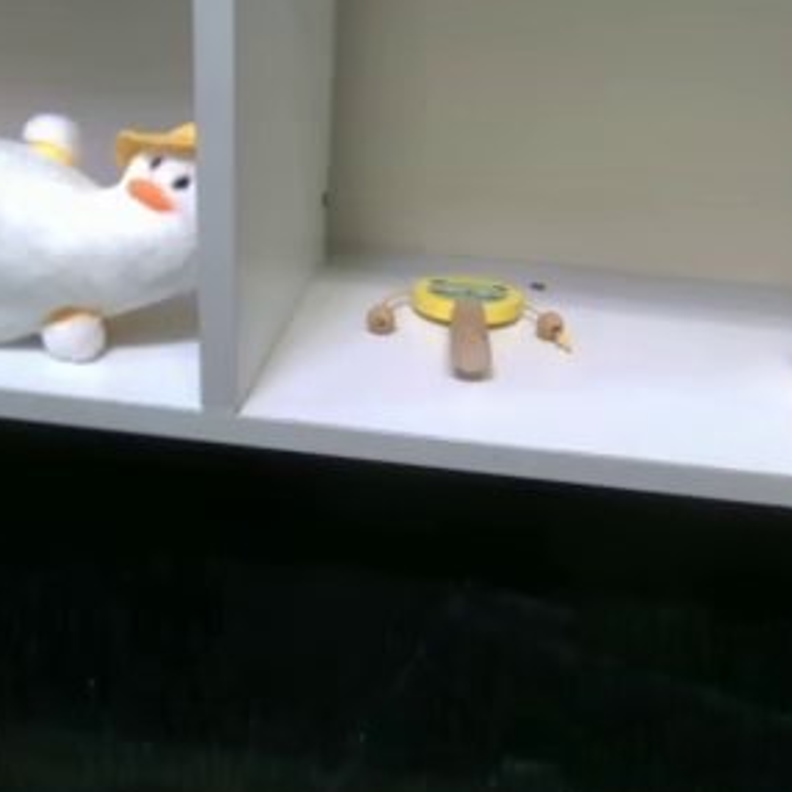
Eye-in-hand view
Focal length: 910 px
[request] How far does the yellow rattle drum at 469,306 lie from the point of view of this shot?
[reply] 0.400m
